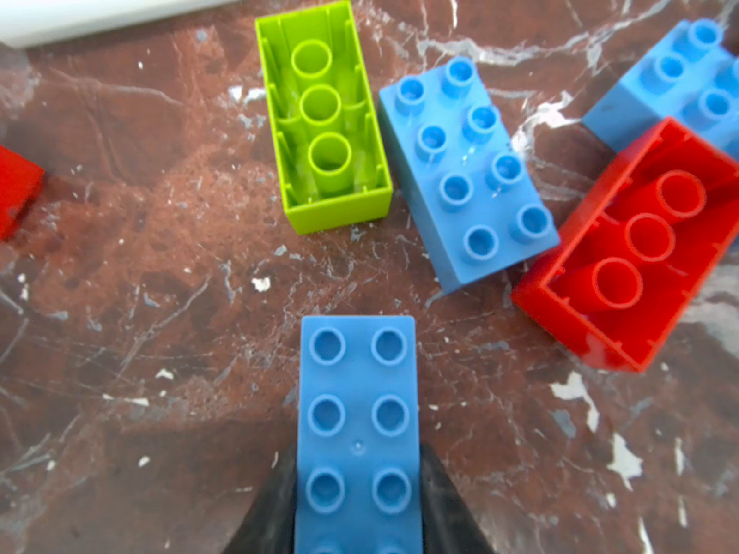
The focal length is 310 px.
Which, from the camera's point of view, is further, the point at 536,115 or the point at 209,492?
the point at 536,115

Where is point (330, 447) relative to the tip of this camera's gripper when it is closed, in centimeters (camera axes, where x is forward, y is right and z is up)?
(-1.5, -0.4, 1.1)

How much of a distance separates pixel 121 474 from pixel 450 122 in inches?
5.83

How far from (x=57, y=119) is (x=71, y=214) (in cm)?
3.9

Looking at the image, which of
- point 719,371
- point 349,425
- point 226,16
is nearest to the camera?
point 349,425

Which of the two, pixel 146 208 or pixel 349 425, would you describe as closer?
pixel 349 425

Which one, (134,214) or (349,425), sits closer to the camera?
(349,425)

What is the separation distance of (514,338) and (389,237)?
2.07 inches

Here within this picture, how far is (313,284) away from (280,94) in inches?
2.43

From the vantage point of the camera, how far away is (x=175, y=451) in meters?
0.10

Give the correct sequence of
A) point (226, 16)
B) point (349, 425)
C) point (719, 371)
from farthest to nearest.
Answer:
1. point (226, 16)
2. point (719, 371)
3. point (349, 425)

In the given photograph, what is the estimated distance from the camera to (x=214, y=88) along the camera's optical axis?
121 millimetres

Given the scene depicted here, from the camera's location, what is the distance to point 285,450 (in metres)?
0.10

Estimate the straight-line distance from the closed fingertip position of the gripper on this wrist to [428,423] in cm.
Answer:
2.7

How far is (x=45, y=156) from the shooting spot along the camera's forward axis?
0.377 feet

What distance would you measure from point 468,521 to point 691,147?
0.379ft

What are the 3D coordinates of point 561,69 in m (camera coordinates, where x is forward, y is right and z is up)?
(0.126, 0.074, 0.075)

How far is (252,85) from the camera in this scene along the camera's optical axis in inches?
4.79

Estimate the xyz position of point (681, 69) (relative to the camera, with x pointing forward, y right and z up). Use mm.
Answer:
(101, 95, 59)

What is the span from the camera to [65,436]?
0.319 ft

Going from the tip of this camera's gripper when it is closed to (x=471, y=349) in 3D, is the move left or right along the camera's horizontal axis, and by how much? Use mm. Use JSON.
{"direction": "right", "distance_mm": 40}

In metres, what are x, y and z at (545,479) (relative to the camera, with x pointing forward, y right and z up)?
(0.099, 0.054, -0.058)

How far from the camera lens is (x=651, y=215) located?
0.09m

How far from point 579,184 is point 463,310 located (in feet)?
0.20

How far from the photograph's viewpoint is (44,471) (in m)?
0.10

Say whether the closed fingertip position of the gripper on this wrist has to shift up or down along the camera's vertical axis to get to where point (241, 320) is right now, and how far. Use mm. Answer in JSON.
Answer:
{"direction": "up", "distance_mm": 37}

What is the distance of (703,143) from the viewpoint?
95mm
